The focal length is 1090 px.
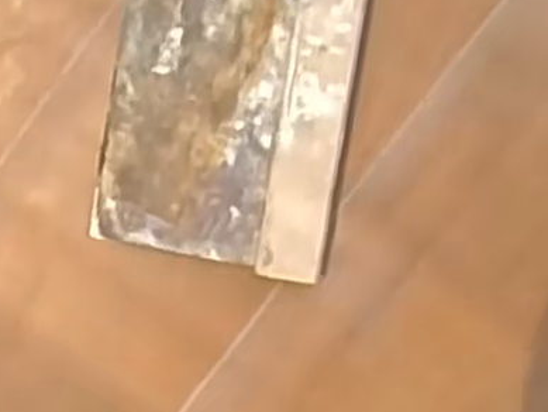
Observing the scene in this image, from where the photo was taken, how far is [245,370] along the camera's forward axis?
1.848 ft

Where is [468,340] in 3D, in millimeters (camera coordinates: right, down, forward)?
(97, 68, 561)

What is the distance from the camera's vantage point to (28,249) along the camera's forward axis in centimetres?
54.7

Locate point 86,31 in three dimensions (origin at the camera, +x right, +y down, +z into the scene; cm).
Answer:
(-9.2, -8.6, 53.2)

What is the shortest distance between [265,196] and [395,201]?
65mm

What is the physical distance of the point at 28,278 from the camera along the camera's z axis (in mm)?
550

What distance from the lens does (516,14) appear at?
21.16 inches

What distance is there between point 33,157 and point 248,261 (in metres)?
0.120

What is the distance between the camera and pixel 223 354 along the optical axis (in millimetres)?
562

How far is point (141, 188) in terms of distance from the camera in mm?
543

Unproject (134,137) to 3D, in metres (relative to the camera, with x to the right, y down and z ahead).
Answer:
(-0.070, -0.034, 0.540)

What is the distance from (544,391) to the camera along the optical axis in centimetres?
56.7

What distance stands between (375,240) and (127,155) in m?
0.131

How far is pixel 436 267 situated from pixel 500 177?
55 mm

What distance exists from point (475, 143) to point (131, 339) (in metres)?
0.199

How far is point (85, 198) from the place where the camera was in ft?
1.785

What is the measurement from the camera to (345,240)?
55.2 cm
